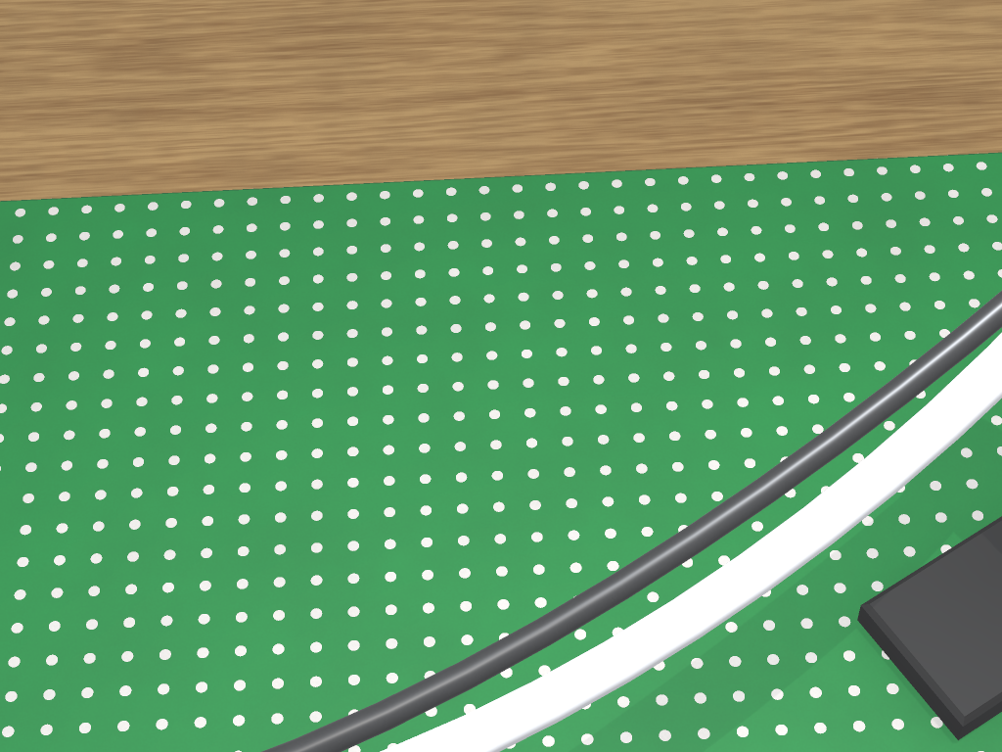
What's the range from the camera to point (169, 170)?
It's about 178.8 cm away.

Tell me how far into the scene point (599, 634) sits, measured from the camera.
Around 76.9 cm.

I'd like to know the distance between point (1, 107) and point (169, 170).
About 16.0 cm apart.

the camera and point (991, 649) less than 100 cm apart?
Yes

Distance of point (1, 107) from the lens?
It's 182.9 cm away.

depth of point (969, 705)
73.5 cm from the camera.

